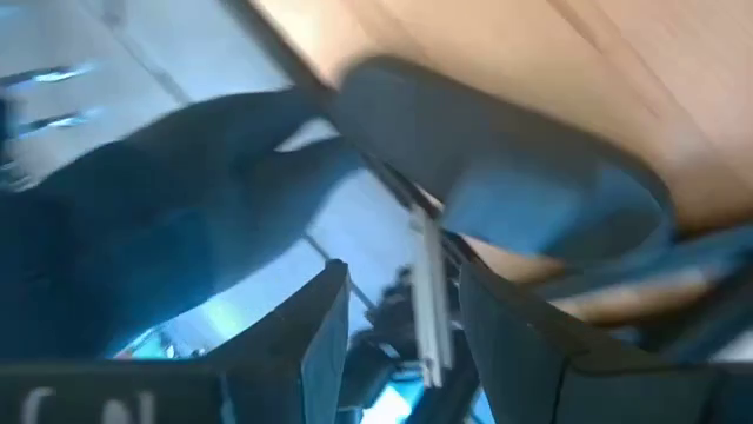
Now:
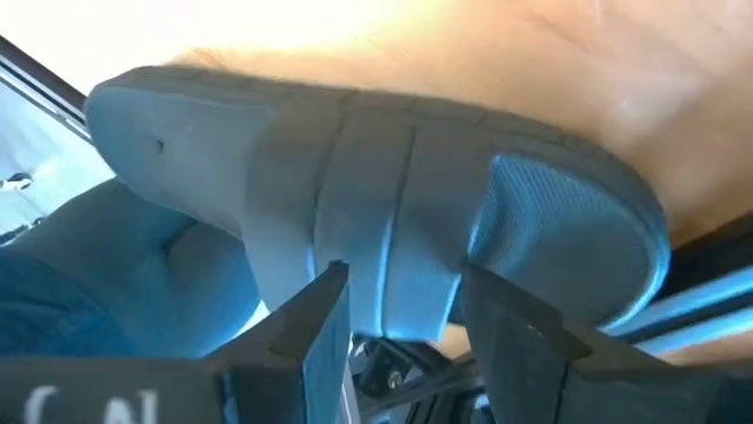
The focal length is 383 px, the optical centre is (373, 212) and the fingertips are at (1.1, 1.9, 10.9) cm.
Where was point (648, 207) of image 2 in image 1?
[668, 207]
